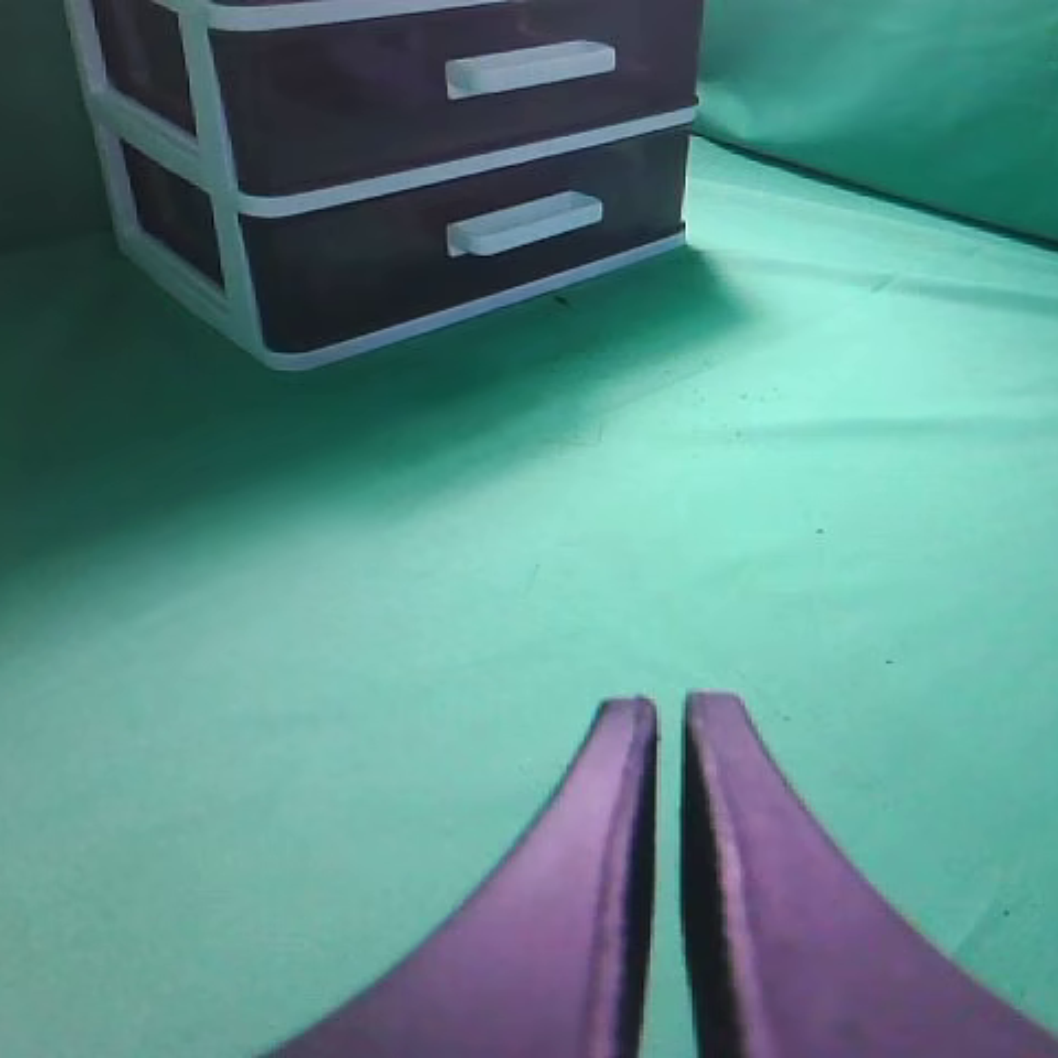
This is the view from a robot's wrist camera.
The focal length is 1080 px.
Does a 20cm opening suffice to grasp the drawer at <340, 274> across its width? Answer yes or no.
Yes
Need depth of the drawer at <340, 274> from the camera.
The drawer at <340, 274> sits about 62.2cm away.
